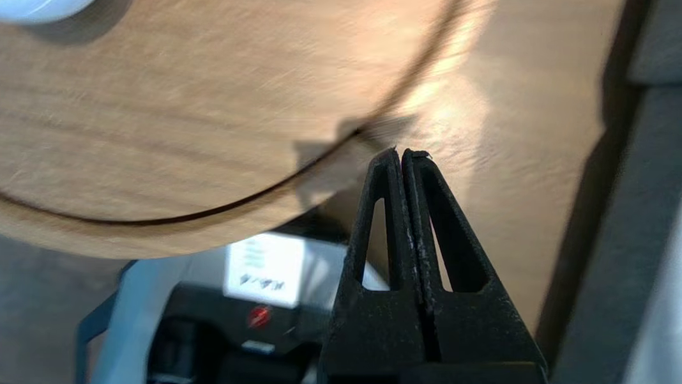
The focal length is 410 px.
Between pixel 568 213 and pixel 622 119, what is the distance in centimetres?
17.7

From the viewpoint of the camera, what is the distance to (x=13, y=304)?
0.914 m

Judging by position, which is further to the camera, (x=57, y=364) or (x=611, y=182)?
(x=57, y=364)

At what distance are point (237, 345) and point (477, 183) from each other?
1.558ft

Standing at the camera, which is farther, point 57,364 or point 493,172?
point 57,364

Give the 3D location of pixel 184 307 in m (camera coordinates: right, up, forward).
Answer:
(-0.242, -0.178, 0.646)

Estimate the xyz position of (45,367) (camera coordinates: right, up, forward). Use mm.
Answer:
(-650, -386, 926)

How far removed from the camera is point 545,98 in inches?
26.33

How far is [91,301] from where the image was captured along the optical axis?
876 millimetres

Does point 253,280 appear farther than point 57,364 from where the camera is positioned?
No

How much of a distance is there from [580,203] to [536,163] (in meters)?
0.099

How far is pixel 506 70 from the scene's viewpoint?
2.245ft

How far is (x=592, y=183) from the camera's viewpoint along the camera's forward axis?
663 millimetres

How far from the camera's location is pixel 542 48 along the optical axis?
2.196 ft

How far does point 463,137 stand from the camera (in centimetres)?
70.5

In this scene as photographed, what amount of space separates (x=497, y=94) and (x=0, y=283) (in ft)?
3.593

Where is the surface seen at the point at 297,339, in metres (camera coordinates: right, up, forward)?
(-0.065, -0.221, 0.620)

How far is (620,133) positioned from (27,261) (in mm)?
1183

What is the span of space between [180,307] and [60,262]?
0.419 meters

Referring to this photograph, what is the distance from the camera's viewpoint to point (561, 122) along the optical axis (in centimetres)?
66.5

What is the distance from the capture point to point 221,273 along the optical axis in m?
0.631
